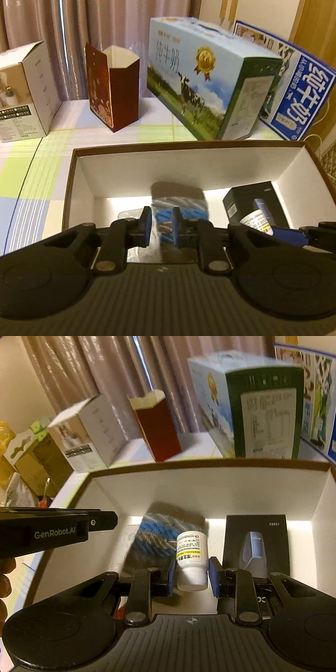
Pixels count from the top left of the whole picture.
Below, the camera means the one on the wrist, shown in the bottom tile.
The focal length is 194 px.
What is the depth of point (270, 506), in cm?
24.9
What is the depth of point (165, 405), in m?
0.34
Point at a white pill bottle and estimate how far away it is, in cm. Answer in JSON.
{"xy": [192, 555], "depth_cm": 13.1}
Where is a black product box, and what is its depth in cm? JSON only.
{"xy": [254, 543], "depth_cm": 21.6}
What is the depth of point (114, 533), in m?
0.32
